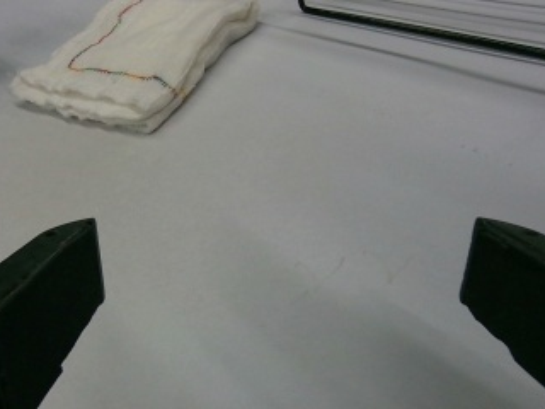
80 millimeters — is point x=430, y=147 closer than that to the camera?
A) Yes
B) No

B

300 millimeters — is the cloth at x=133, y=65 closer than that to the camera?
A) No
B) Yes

B

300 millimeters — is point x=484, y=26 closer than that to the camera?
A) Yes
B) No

A

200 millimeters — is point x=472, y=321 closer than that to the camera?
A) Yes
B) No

A

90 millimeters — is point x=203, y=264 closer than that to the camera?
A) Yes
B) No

B

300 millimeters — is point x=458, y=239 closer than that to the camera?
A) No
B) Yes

B

